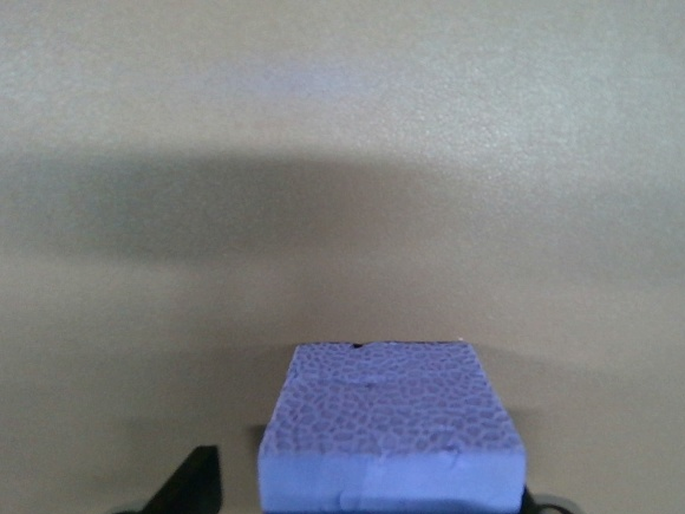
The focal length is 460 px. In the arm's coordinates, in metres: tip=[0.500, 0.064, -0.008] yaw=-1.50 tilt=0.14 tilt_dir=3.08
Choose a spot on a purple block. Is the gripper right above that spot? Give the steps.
Purple block: pixel (392, 463)
Spot straight below the gripper: (350, 451)
Offset right in the image ≈ 0.014 m
Offset up in the image ≈ 0.039 m, ignoring height (the point only appears below the landing spot because of the viewpoint)
Image right, in the arm's axes = (cos(yaw), sin(yaw)) = (cos(-1.50), sin(-1.50)) = (0.071, -0.997)
Image up, in the arm's axes = (-sin(yaw), cos(yaw)) = (0.997, 0.071)
Move = offset right · image right + offset up · image up = 0.014 · (0.071, -0.997) + 0.039 · (0.997, 0.071) = (0.040, -0.011) m
Goal = tip + move = (0.500, 0.064) + (0.040, -0.011) = (0.540, 0.053) m
Length of the move = √(0.040² + (-0.011)²) = 0.041 m
Lined up (within 0.02 m)? 0.041 ≥ 0.02, so no
